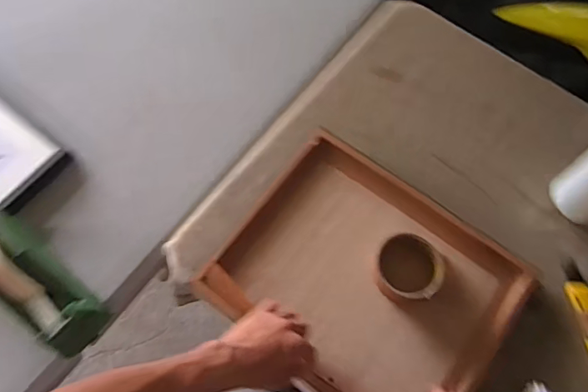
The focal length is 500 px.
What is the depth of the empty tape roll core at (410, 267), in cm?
65.7
